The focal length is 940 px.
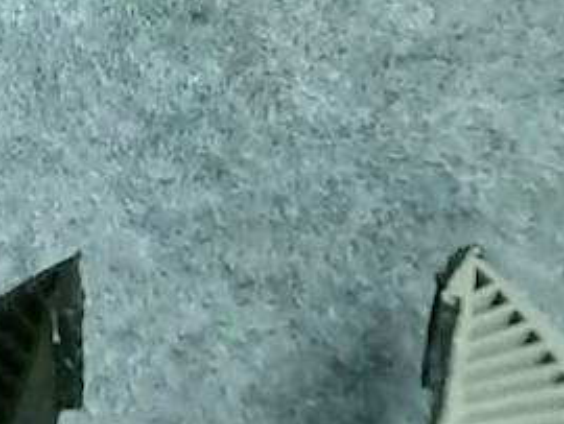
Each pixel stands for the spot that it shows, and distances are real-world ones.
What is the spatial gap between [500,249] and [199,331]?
4.4 centimetres

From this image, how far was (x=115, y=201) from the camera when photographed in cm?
14.5

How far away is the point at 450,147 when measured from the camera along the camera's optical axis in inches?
5.53

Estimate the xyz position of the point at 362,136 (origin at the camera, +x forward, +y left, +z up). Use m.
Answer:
(0.142, -0.012, 0.011)

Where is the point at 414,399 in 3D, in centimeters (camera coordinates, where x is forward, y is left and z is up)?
(13.7, -1.8, -2.6)

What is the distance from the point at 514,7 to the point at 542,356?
0.184 feet

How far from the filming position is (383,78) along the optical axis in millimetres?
143

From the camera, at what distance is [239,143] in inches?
5.67

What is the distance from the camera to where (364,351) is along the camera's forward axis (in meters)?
0.14

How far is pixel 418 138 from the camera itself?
141 millimetres

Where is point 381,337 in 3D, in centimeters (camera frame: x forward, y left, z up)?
(13.8, -1.4, -1.7)

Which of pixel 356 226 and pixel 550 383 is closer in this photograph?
pixel 550 383

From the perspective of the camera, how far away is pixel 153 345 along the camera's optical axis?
142 millimetres

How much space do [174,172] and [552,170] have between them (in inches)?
2.11

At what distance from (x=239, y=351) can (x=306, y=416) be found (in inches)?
0.50

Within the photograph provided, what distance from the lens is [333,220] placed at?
0.463 feet

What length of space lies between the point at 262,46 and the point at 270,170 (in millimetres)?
19

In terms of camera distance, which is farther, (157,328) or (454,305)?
(157,328)

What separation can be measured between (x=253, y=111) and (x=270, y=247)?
2.1 centimetres

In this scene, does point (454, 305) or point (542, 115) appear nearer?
point (454, 305)

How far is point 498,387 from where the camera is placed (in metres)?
0.10
